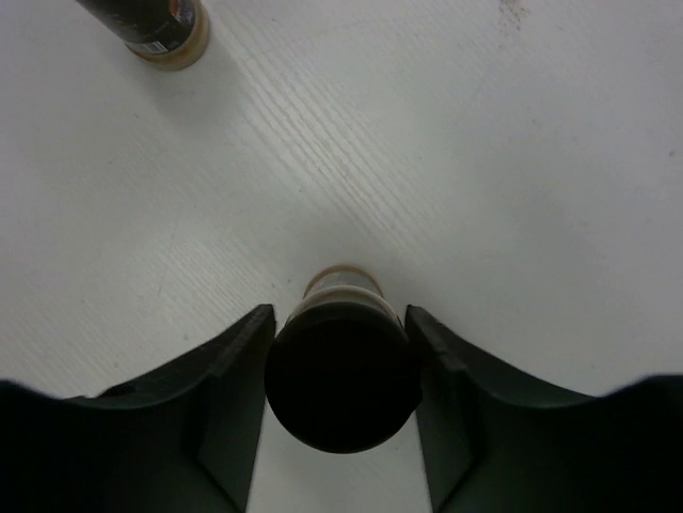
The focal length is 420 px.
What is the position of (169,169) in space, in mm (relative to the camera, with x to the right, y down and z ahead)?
(-82, -42, 205)

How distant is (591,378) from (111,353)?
9.69 inches

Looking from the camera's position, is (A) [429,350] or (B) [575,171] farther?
(B) [575,171]

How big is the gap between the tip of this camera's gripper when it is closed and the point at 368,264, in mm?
64

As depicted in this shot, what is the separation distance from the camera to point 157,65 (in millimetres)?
198

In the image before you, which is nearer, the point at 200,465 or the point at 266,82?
the point at 200,465

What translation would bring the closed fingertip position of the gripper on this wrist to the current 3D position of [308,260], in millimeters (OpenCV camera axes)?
(-14, -18, 60)

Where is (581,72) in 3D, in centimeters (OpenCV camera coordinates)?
(11.8, -8.8, 20.1)

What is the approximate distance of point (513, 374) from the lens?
0.084 m

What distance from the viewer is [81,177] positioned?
205mm

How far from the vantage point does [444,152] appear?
204 millimetres

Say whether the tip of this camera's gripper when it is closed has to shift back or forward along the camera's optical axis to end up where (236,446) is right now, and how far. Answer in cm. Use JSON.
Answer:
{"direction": "back", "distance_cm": 5.6}

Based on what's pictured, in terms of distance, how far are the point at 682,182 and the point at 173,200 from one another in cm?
25.2

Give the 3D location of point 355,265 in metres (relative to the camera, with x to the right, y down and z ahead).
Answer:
(0.009, 0.005, 0.209)

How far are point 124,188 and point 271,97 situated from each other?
0.278 feet

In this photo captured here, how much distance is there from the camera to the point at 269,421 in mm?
215

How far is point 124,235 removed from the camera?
0.207 m

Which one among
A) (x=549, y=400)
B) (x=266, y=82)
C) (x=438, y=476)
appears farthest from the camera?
(x=266, y=82)

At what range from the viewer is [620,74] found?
202mm

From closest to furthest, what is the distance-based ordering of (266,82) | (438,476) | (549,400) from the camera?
(549,400) < (438,476) < (266,82)

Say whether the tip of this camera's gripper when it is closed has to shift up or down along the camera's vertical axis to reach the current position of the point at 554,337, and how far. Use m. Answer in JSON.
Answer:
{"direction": "down", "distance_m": 0.021}

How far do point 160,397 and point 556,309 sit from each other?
19.9 cm

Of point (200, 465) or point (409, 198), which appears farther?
point (409, 198)

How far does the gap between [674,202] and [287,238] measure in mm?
193

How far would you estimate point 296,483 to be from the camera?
0.715 feet

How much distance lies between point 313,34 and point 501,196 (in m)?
0.120

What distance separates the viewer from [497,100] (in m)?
0.203
